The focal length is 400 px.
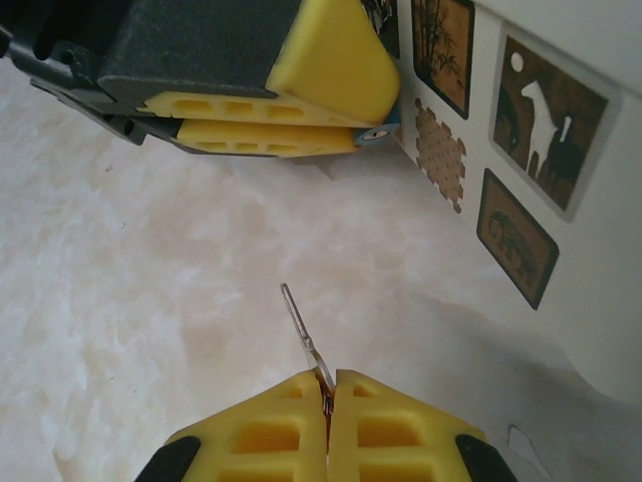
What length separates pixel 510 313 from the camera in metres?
0.144

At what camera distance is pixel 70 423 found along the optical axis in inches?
7.15

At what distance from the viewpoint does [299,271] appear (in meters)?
0.182

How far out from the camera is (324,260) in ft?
0.591

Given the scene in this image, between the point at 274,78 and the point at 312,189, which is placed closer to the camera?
the point at 274,78

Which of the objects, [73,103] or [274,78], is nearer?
[274,78]

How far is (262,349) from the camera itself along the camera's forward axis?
0.554ft

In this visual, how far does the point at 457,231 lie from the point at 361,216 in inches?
1.73

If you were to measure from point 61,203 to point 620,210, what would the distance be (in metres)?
0.308

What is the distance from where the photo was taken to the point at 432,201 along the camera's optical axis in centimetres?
17.7

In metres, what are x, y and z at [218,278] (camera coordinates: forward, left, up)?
(0.195, 0.051, -0.016)

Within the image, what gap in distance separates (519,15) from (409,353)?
4.54 inches

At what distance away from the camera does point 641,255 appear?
6.2cm

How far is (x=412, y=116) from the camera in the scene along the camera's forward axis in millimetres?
128

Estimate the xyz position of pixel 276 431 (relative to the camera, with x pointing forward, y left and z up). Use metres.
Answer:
(0.072, 0.008, -0.034)

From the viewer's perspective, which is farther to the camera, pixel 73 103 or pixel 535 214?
pixel 73 103

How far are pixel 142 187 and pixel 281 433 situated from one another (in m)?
0.218

